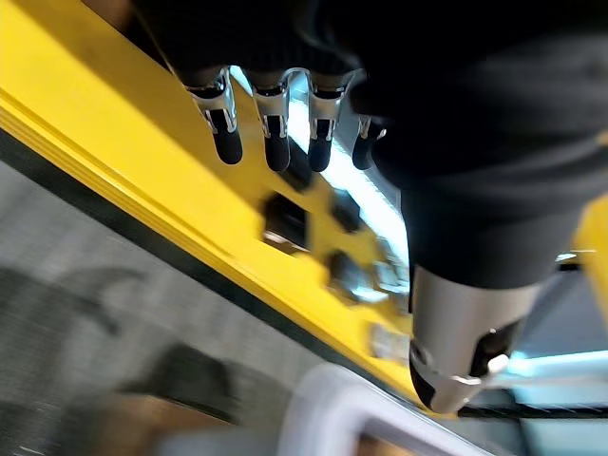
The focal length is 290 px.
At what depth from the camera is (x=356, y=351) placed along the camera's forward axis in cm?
62.3

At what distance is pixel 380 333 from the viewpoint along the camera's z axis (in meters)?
0.72

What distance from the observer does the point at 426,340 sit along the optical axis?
0.08 m

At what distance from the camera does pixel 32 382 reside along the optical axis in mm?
385

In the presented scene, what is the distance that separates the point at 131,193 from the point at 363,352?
545mm

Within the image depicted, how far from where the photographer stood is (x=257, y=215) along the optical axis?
21.12 inches

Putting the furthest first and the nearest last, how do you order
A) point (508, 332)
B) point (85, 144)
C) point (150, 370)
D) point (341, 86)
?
point (150, 370)
point (85, 144)
point (341, 86)
point (508, 332)

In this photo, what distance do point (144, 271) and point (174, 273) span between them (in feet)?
0.18

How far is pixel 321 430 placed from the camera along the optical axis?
154mm

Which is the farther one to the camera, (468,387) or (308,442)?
(308,442)

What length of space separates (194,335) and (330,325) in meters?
0.28

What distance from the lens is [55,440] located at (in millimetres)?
380

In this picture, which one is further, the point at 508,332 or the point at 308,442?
the point at 308,442

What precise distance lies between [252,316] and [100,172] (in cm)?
45.5

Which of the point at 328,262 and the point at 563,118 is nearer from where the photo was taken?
the point at 563,118

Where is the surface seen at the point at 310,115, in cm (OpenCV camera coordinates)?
(-0.1, -5.9, 14.1)

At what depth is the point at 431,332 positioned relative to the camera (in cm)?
7.8

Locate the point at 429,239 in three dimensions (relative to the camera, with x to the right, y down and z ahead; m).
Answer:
(0.027, 0.001, 0.065)

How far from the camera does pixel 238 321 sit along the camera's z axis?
26.20 inches

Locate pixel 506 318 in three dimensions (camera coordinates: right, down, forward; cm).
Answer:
(4.5, 1.9, 6.7)

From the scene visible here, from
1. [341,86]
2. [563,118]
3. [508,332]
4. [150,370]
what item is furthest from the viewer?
[150,370]

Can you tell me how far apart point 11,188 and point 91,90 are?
0.694 ft

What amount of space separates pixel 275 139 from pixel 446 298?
12.6cm
